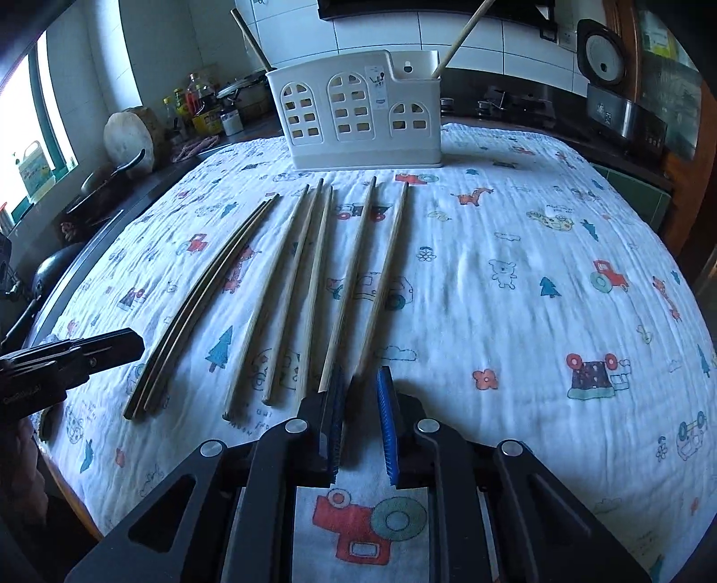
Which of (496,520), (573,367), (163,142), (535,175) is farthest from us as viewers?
(163,142)

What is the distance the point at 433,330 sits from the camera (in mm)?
146

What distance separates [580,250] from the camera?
169 millimetres

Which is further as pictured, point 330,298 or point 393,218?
point 393,218

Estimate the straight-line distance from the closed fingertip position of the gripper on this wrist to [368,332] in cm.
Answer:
2.9

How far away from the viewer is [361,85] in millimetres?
222

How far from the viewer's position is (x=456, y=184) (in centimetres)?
24.8

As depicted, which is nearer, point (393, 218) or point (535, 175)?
point (393, 218)

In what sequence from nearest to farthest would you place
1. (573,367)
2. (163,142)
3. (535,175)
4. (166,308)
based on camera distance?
(573,367) < (166,308) < (535,175) < (163,142)

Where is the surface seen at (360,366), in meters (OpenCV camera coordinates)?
(0.001, 0.030, 0.136)

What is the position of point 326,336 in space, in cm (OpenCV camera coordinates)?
(-1.7, 1.7, 15.2)

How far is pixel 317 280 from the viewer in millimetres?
179

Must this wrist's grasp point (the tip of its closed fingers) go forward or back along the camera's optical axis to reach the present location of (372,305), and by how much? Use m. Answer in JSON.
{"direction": "forward", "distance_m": 0.033}

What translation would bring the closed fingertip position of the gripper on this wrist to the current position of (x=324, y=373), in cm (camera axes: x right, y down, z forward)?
(-1.7, -0.3, 0.4)

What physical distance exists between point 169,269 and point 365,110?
264mm

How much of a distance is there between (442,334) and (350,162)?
0.822 feet

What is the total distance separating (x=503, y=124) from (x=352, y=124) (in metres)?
0.496

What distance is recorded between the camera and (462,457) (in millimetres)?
62

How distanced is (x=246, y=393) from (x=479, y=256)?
171 millimetres

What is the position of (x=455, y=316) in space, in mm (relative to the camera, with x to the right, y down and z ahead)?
(56, 6, 149)

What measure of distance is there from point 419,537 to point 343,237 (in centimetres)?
19.8

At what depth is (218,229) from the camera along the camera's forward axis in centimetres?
25.6

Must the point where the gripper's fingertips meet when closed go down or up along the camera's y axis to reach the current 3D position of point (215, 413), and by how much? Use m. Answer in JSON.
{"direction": "down", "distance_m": 0.023}

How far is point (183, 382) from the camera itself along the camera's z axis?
14.5 cm

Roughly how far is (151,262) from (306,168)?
224 millimetres

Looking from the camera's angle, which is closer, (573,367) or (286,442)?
(286,442)

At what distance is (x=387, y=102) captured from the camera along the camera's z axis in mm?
234
